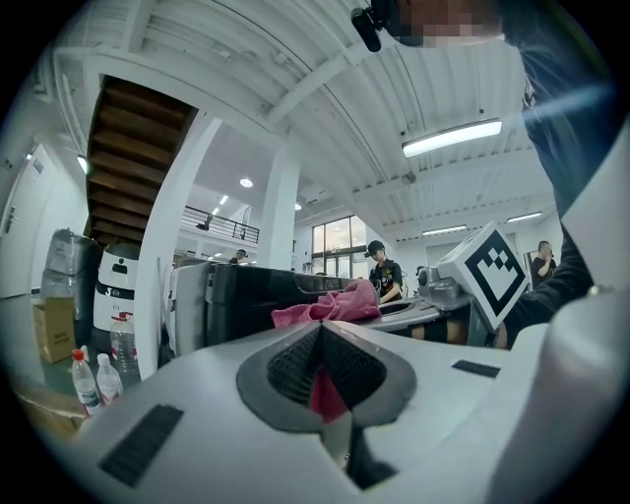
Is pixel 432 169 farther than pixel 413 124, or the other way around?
pixel 432 169

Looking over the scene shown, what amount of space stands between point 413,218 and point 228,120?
4119 millimetres

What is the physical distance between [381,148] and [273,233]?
5.748ft

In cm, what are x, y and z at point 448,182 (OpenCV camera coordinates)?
(232.9, -114.5, 201.2)

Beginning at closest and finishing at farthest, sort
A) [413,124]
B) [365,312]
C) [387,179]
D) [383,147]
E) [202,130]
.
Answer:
[365,312]
[202,130]
[413,124]
[383,147]
[387,179]

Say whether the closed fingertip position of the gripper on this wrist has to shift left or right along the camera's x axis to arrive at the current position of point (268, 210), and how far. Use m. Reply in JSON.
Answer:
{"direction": "left", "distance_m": 0.452}

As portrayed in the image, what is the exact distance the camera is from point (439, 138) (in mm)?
1028

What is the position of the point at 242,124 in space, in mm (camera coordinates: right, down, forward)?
(-734, -1204, 1123)

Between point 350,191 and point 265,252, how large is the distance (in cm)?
199.5

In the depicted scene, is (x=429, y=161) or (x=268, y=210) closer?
(x=268, y=210)

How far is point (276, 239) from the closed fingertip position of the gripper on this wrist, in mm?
1107

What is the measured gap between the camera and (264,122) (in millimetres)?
1162

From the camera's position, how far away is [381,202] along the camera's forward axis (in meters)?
2.886

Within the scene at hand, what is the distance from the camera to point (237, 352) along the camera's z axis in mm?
64

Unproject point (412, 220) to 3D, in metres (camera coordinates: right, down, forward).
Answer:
(2.527, -0.712, 3.514)

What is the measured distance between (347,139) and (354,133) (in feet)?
0.390

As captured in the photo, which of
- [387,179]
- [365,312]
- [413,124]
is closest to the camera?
[365,312]

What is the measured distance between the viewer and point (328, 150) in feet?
5.817

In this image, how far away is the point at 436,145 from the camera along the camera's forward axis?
1115mm

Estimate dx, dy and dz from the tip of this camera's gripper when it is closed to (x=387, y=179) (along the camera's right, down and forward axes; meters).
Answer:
(1.158, -1.176, 2.116)

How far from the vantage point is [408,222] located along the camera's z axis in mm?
3580

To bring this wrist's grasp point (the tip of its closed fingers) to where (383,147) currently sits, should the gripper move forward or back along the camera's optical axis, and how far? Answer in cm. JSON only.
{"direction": "forward", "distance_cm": 151.7}

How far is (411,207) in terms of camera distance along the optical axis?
9.708 ft

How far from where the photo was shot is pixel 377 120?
50.44 inches

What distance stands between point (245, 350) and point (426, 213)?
415.8 centimetres

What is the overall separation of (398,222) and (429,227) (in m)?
0.845

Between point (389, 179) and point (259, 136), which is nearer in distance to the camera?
point (259, 136)
